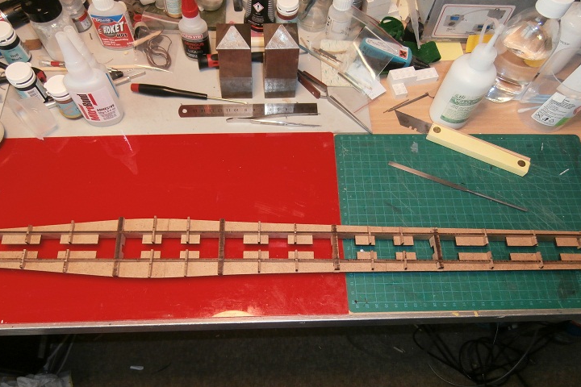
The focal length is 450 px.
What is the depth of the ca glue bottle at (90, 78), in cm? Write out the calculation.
Opposite edges: (62, 31), (109, 125)
Physical span across the line of sight ≈ 11.8 cm
Apparent span = √((109 − 62)² + (125 − 31)²) = 105 px
Distance from the camera = focal length × physical span ÷ apparent span = 450 × 11.8 ÷ 105 = 50.6 cm
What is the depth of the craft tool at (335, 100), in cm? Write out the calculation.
Opposite edges: (297, 77), (369, 126)
Physical span across the line of sight ≈ 10.7 cm
Apparent span = √((369 − 297)² + (126 − 77)²) = 87 px
Distance from the camera = focal length × physical span ÷ apparent span = 450 × 10.7 ÷ 87 = 55.3 cm
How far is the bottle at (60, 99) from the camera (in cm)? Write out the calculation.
Opposite edges: (53, 76), (73, 119)
Physical span across the line of sight ≈ 5.6 cm
Apparent span = √((73 − 53)² + (119 − 76)²) = 47 px
Distance from the camera = focal length × physical span ÷ apparent span = 450 × 5.6 ÷ 47 = 53.6 cm
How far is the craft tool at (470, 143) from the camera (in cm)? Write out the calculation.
Opposite edges: (397, 118), (529, 169)
Physical span across the line of sight ≈ 17.0 cm
Apparent span = √((529 − 397)² + (169 − 118)²) = 142 px
Distance from the camera = focal length × physical span ÷ apparent span = 450 × 17.0 ÷ 142 = 53.9 cm
